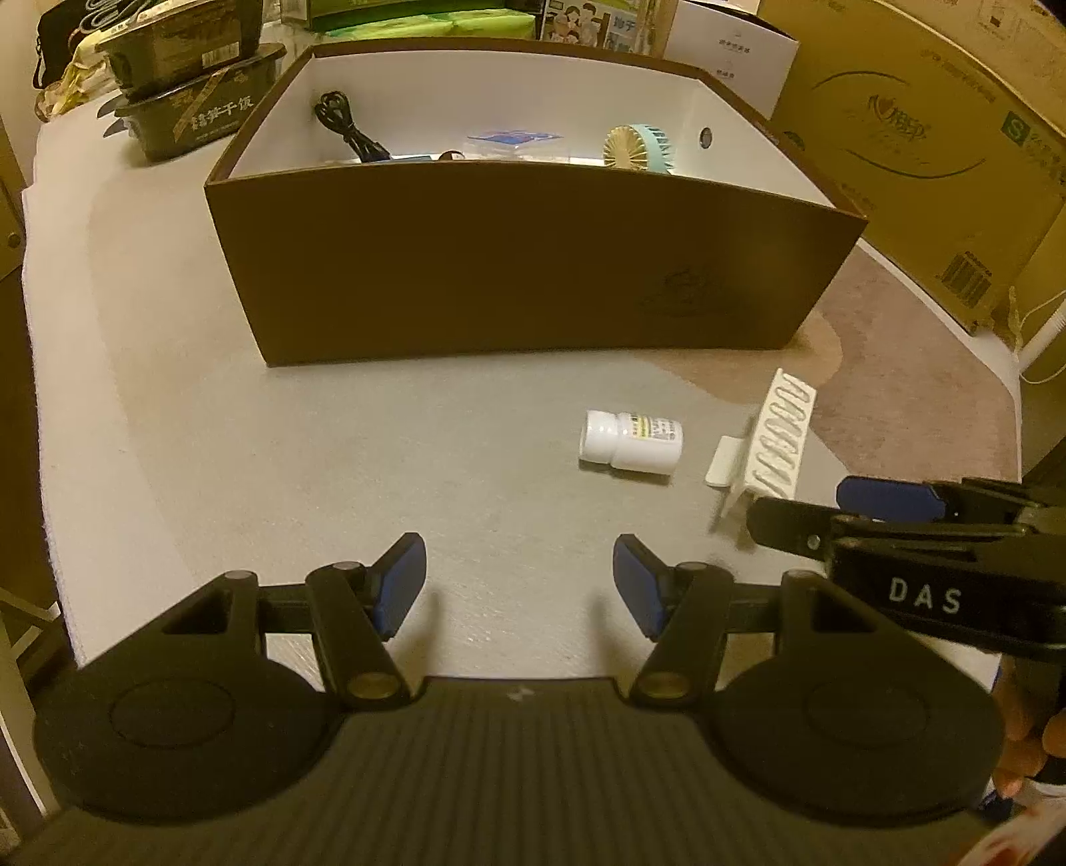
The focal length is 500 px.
Operator: Where should a highlight box go to cover the brown box seen at 350,260, left or right?
Robot: left
Operator: Compared with the white pill bottle seen at 638,443, is the brown box seen at 350,260 the object that calls for a narrower grip from the robot hand?
Robot: no
Operator: Should a centred tool travel away from or towards the right side of the frame to grab the brown box seen at 350,260?
Robot: away from
